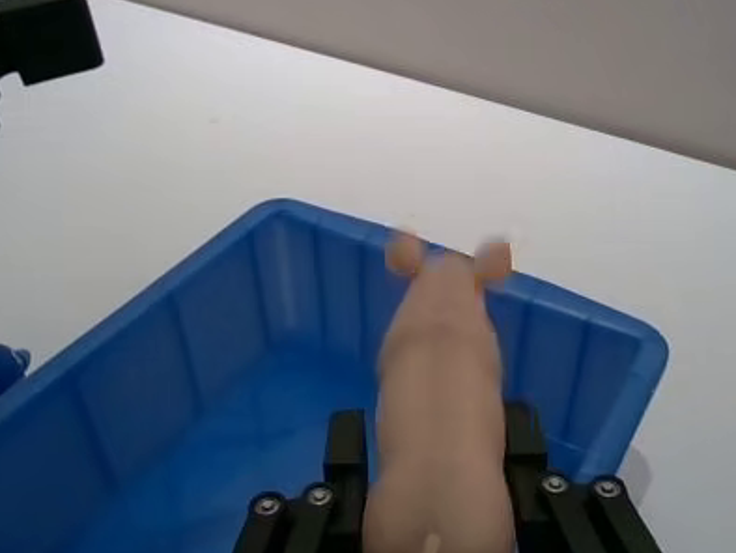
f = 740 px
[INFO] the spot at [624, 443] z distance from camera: 219mm
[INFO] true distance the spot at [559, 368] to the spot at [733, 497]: 86mm
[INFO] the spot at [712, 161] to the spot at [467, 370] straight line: 387mm
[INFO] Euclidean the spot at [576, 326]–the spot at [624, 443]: 53mm
